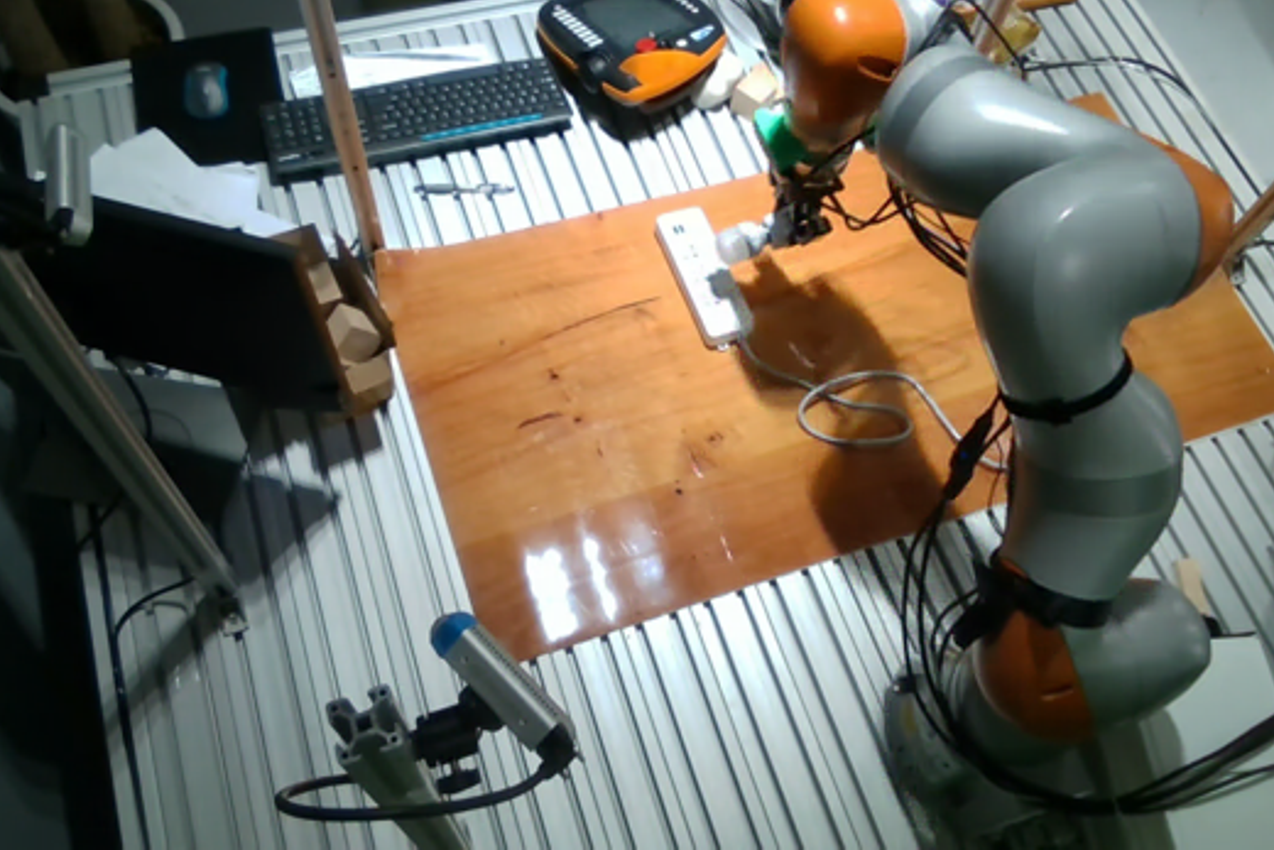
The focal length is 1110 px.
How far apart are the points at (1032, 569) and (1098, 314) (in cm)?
23.6
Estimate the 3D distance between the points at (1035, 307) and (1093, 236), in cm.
6.5
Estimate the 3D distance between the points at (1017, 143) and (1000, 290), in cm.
16.9
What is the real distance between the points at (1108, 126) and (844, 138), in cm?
35.8
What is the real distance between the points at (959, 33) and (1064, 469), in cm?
44.8
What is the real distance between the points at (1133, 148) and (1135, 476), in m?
0.261
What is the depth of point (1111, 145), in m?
0.895
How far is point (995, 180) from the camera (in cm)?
96.0
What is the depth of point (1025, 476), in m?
0.954
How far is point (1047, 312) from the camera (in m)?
0.833
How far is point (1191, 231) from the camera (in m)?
0.836
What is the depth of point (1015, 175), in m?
0.952
